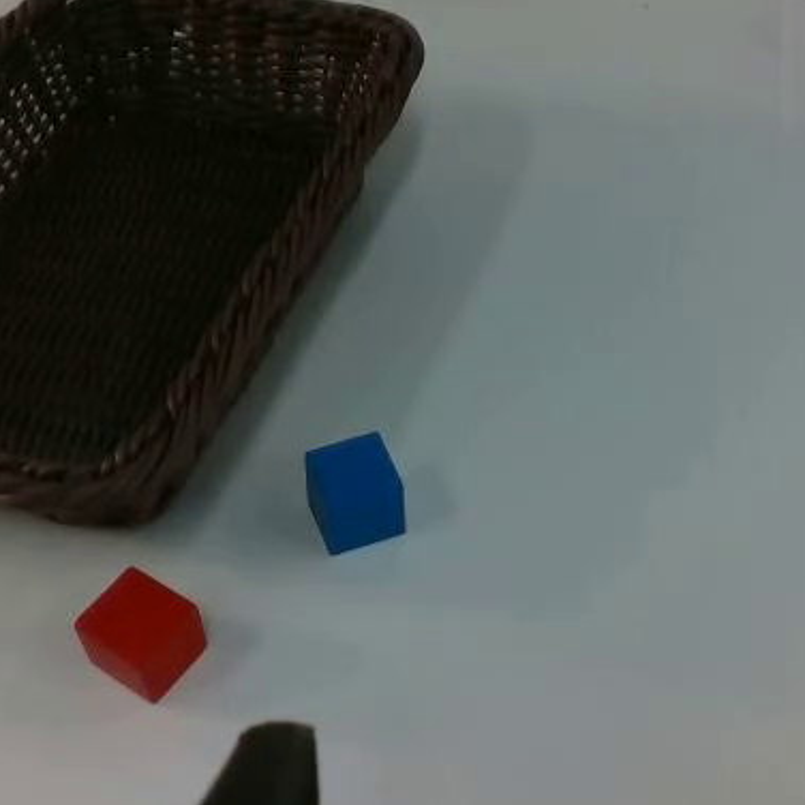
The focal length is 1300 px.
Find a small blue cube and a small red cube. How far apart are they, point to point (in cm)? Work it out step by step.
Small blue cube: pixel (358, 493), depth ≈ 46.2 cm
Small red cube: pixel (144, 632), depth ≈ 43.1 cm
Offset in the image plane ≈ 8.4 cm
Depth offset = 46.2 − 43.1 = 3.1 cm
Straight-line distance = √(offset in the image plane² + depth offset²) = √(8.4² + 3.1²) = 9.0 cm
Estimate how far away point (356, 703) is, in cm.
44.0
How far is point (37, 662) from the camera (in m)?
0.46
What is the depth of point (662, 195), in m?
0.60
